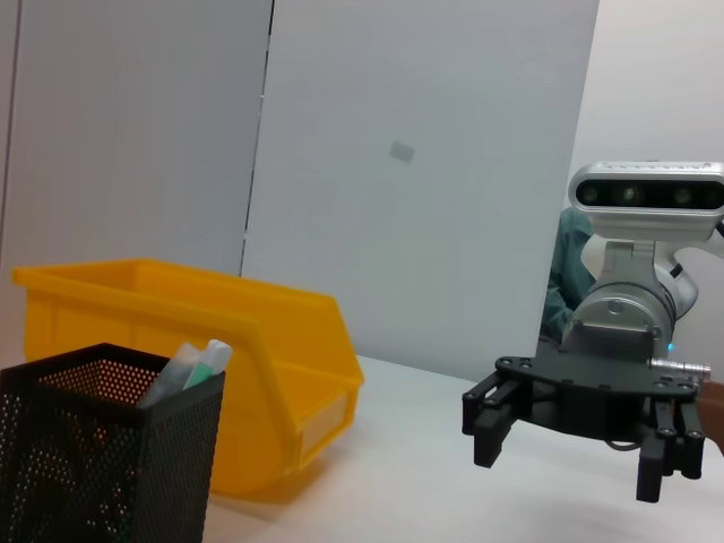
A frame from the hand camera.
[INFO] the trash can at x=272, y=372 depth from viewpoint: 417 mm
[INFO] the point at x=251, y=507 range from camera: 440 mm
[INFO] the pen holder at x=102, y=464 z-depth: 284 mm
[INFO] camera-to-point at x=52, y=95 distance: 579 mm
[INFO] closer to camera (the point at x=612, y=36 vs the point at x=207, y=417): The point at x=207, y=417
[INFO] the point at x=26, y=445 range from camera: 293 mm
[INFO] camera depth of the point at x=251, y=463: 432 mm
